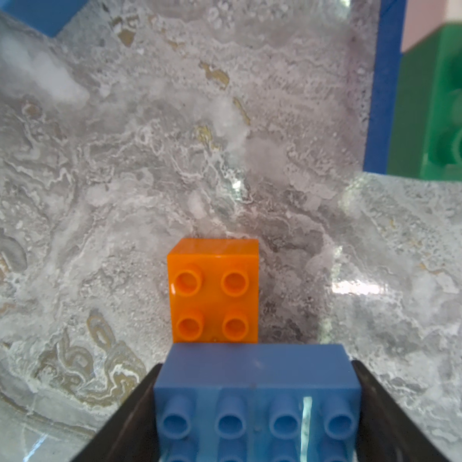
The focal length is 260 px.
(1) Identify the one nearer the gripper fingertips: the blue brick seen at 47,15 or the blue lego block seen at 250,401.
Solution: the blue lego block
